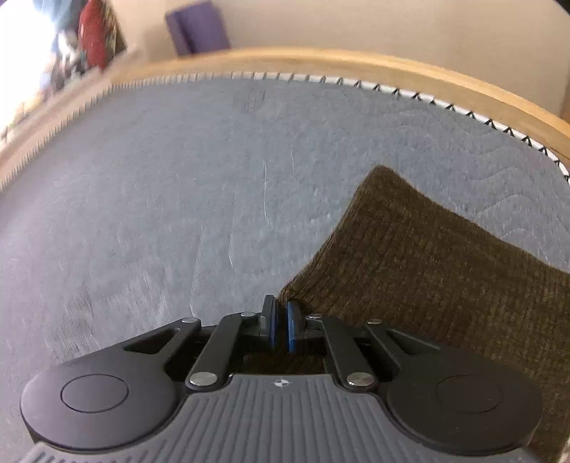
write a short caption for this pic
A black gripper at a piece of dark brown fabric on a grey surface.
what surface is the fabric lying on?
a grey padded or fabric-like surface
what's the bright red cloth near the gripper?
The cloth near the gripper is dark brown or olive, not bright red.
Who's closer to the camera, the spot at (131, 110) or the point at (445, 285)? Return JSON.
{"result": "point at (445, 285)"}
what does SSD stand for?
solid-state drive
